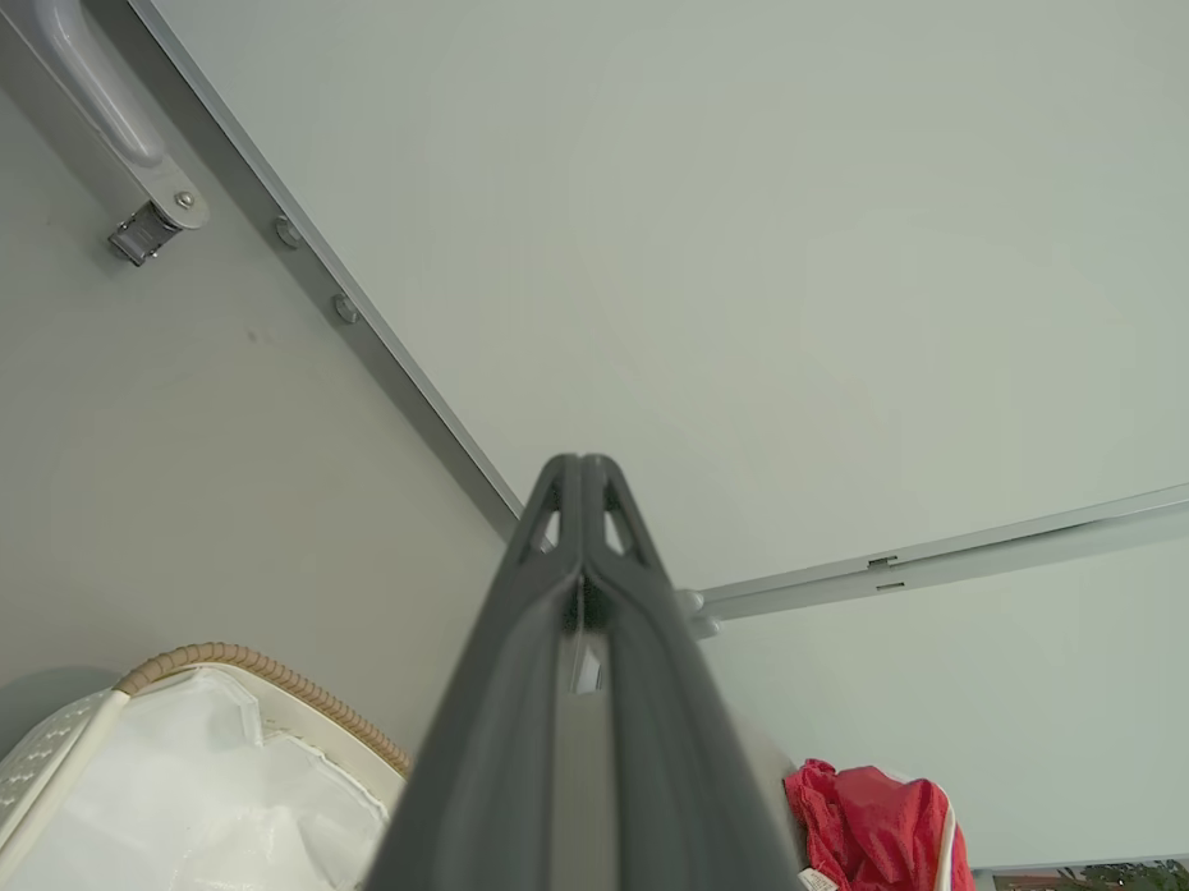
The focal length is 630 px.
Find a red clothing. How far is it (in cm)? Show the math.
Pixel: (876, 820)
Endpoints: (807, 839), (963, 839)
Size in pixels = 963 - 807 = 156 px
True size ≈ 12.9 cm
Distance = focal length * true size / size in pixels = 630 * 12.9 / 156 = 52.1 cm
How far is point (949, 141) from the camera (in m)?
0.51
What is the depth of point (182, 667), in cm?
34.7
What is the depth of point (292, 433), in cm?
65.2
